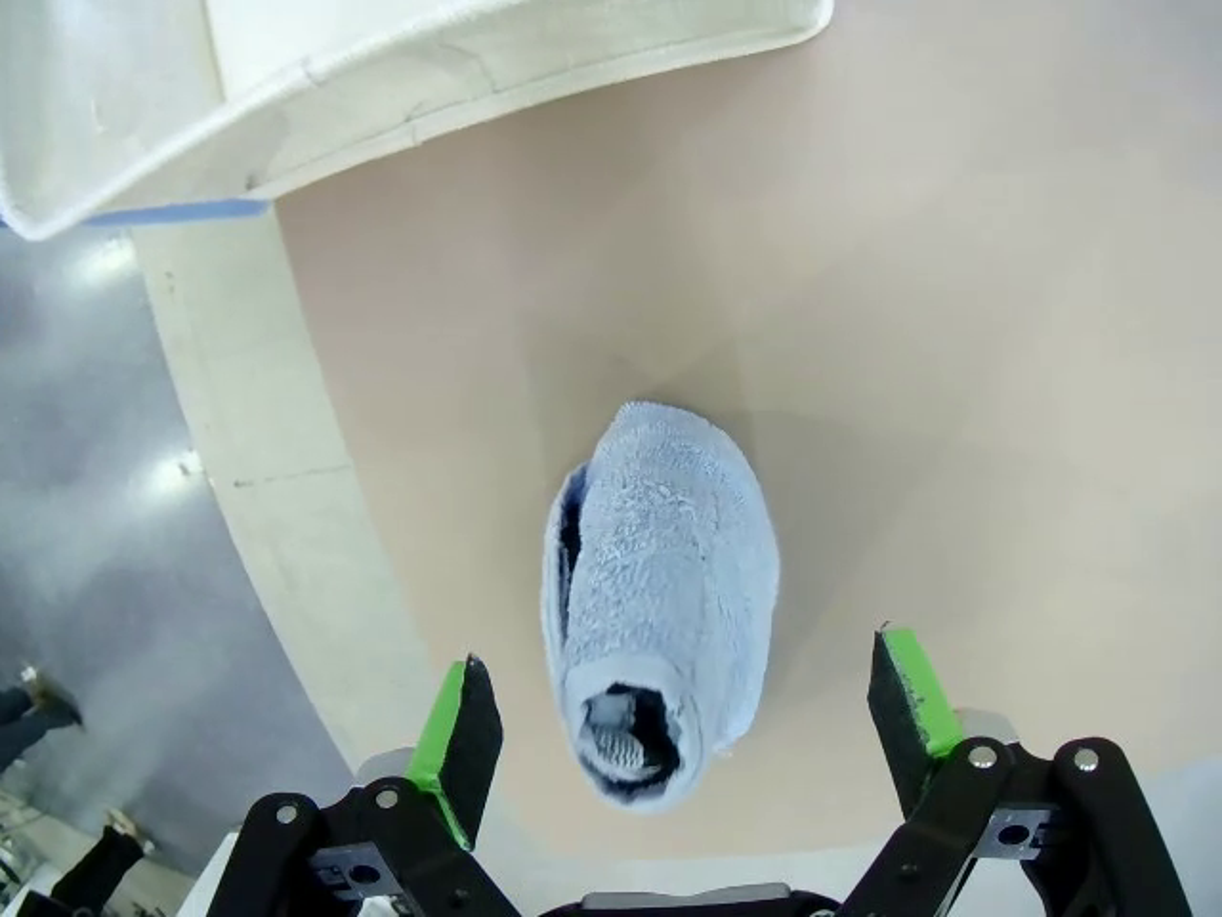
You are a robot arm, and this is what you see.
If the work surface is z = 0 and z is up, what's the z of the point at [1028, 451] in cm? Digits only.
0.0
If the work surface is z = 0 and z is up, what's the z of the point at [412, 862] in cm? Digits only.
23.0
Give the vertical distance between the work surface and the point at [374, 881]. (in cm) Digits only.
22.9
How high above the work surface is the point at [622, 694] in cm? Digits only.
18.4
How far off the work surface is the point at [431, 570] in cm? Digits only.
0.0
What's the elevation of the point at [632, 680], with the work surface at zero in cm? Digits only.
18.6
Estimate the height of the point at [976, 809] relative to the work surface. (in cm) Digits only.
21.9
